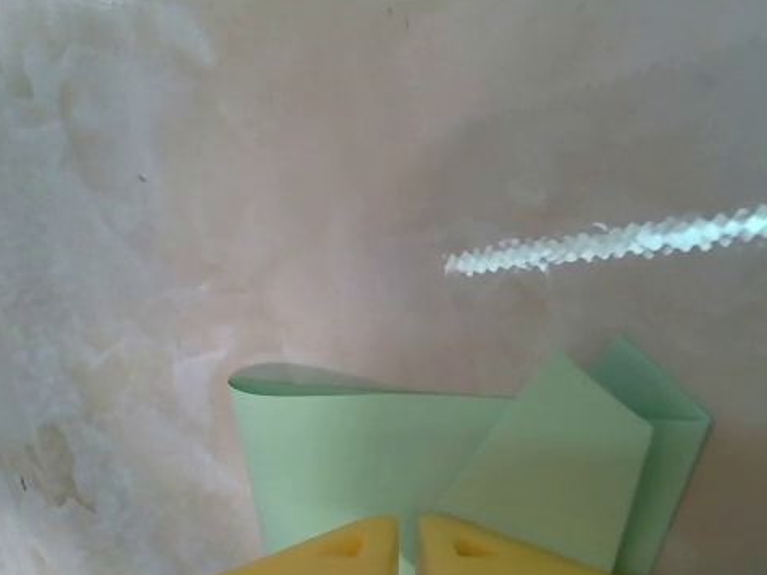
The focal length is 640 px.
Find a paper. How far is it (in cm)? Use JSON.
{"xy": [549, 480], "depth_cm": 7.7}
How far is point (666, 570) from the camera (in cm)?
7.1
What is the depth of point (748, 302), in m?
0.060
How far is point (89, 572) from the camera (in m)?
0.190
